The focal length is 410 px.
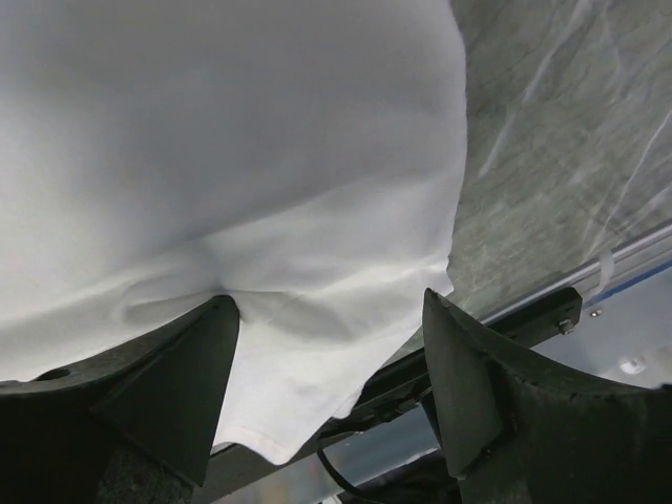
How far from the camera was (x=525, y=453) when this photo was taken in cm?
6.4

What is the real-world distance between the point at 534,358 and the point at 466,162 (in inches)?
2.87

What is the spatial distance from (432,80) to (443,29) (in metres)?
0.012

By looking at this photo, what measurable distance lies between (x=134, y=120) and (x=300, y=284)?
75 mm

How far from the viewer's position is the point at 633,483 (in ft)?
0.146

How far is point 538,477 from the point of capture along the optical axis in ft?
0.209

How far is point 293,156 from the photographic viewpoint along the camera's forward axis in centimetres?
10.9

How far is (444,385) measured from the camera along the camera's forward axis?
113 mm

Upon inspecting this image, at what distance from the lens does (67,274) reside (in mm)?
117

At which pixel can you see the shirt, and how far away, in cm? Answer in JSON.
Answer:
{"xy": [210, 126], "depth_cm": 9.8}

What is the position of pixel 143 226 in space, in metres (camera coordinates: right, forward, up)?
(-0.055, 0.112, 0.006)

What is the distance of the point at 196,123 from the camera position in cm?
9.6

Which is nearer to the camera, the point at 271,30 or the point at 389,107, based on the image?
the point at 271,30

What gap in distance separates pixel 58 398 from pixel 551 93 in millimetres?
141

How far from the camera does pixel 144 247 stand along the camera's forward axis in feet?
0.385

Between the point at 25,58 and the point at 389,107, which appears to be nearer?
the point at 25,58

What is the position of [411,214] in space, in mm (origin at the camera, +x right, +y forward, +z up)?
(21, 131, 11)

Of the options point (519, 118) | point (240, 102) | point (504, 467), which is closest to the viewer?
point (504, 467)
